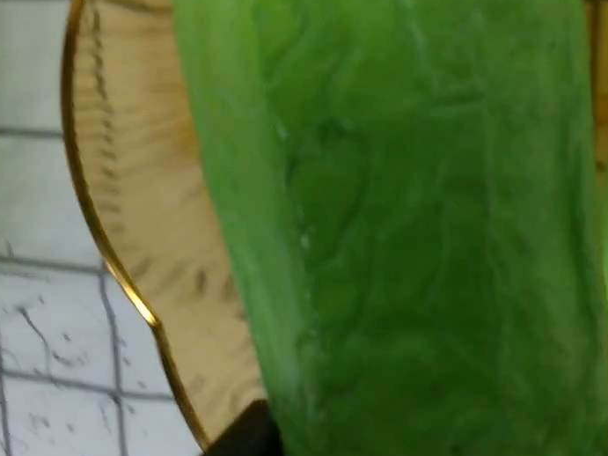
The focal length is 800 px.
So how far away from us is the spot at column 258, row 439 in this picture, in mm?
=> 102 millimeters.
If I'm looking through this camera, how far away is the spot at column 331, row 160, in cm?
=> 8.3 centimeters.
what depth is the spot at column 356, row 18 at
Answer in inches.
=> 3.1 inches.
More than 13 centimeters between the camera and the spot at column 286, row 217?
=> No.
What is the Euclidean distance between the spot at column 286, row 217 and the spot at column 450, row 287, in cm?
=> 1.9 centimeters.
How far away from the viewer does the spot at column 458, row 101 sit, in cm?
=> 8.0 centimeters.
